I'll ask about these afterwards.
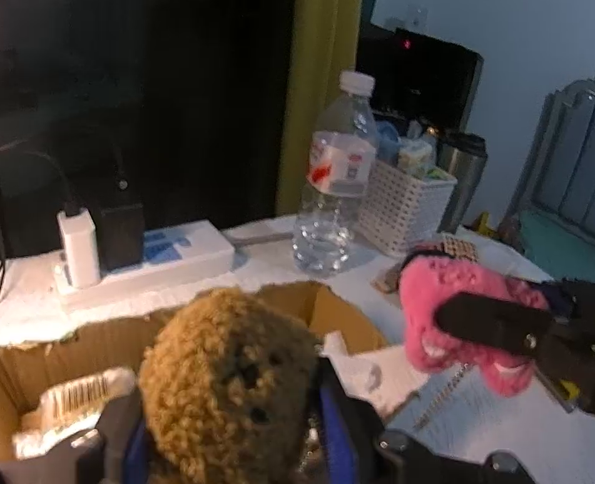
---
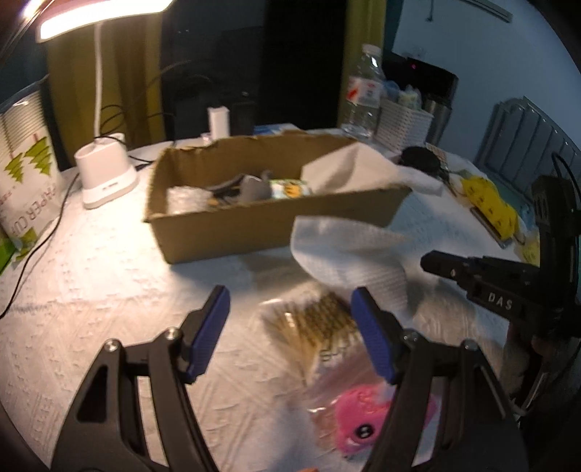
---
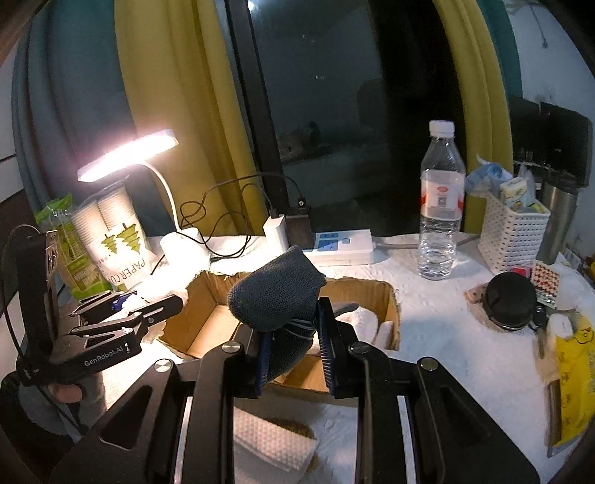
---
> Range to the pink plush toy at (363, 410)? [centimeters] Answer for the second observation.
9.7
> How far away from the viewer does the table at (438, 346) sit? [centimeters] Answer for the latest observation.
21.0
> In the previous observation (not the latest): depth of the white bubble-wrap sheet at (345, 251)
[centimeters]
16.9
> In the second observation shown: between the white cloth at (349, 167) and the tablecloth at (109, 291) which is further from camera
white cloth
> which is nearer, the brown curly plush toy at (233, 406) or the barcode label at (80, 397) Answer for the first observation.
brown curly plush toy
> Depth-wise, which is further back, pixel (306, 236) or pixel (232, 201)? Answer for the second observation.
pixel (232, 201)
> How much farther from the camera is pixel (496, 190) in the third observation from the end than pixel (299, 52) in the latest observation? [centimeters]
141.3
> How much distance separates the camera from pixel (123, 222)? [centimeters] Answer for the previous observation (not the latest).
22.1
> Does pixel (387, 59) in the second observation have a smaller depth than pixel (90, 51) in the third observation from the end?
no
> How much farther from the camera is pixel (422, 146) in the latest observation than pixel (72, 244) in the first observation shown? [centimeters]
44.6
